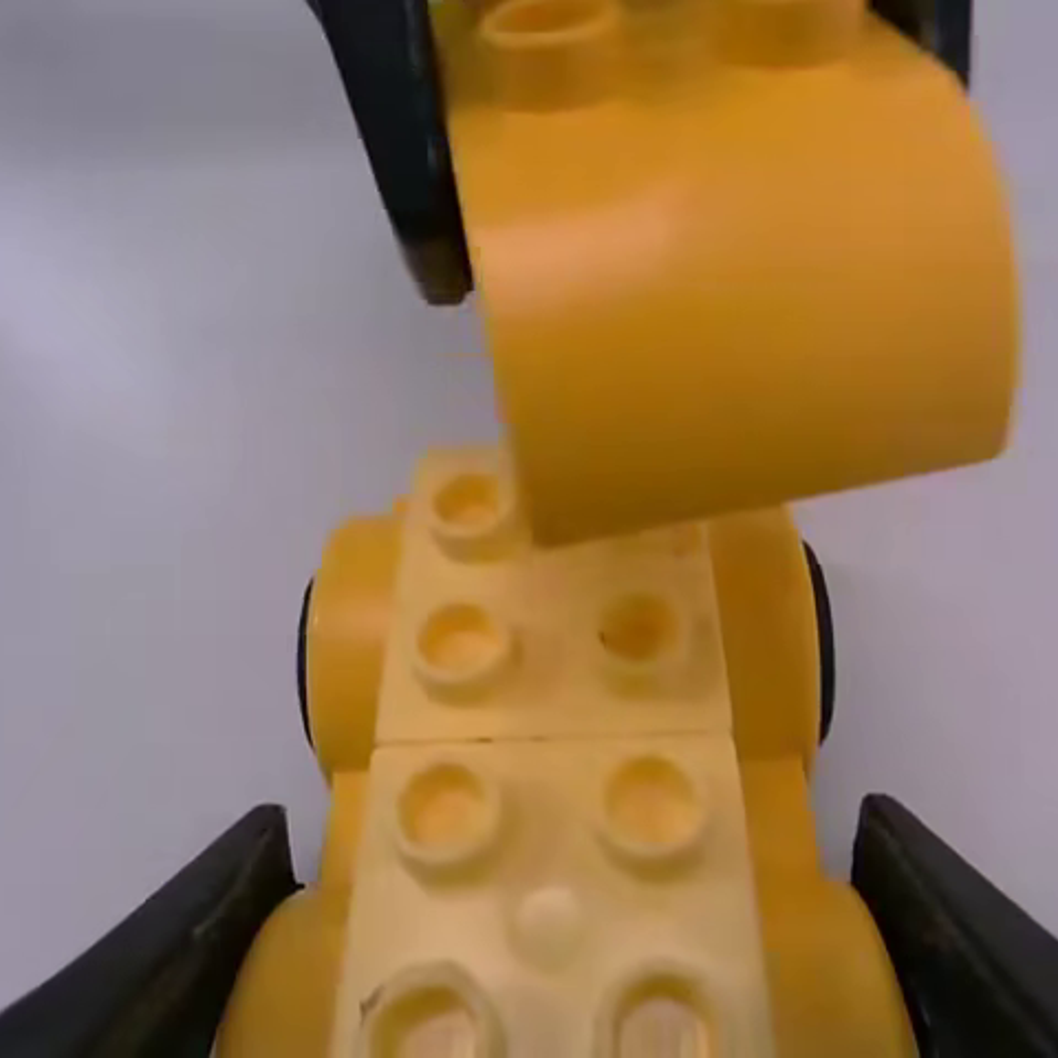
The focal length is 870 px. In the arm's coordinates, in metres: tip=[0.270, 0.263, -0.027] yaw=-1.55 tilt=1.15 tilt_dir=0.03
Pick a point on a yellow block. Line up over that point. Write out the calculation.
Yellow block: at (732, 203)
Where the gripper would land: (577, 856)
Gap right in the picture ≈ 0.012 m
Gap up in the picture ≈ 0.014 m
Picture right, in the arm's axes = (cos(yaw), sin(yaw)) = (cos(-1.55), sin(-1.55)) = (0.021, -1.000)
Picture up, in the arm's axes = (-sin(yaw), cos(yaw)) = (1.000, 0.021)
Move = gap right × picture right + gap up × picture up = 0.012 × (0.021, -1.000) + 0.014 × (1.000, 0.021) = (0.014, -0.012) m
Target = tip + move = (0.270, 0.263) + (0.014, -0.012) = (0.284, 0.251) m
Length of the move = √(0.014² + (-0.012)²) = 0.018 m
Lined up to begin with (within 0.02 m)? 0.018 < 0.02, so yes
